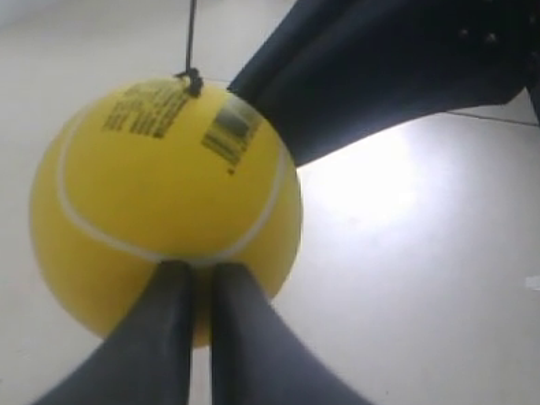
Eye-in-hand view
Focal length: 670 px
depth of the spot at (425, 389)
Approx. 384 millimeters.

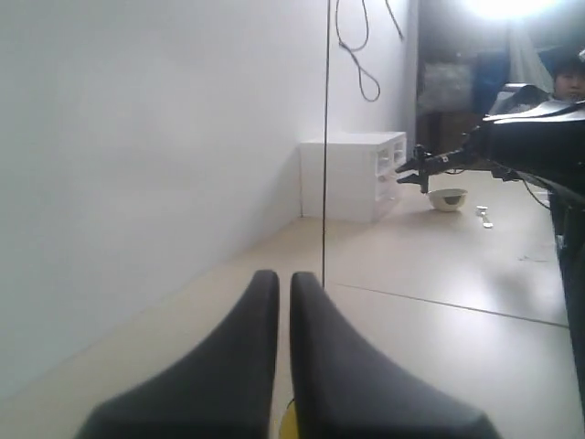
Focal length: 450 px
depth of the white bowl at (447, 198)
Approx. 1396 millimeters.

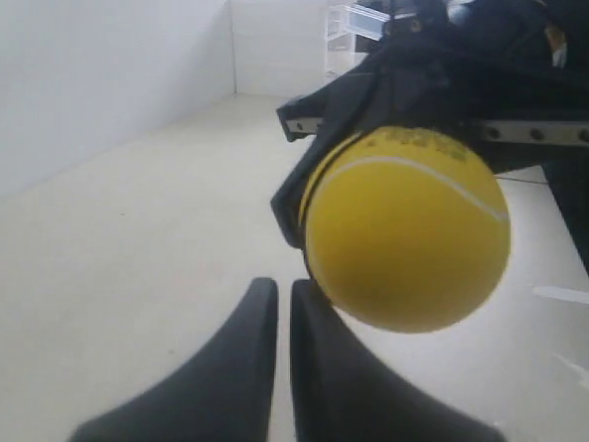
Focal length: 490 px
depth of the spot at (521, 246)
Approx. 558 millimeters.

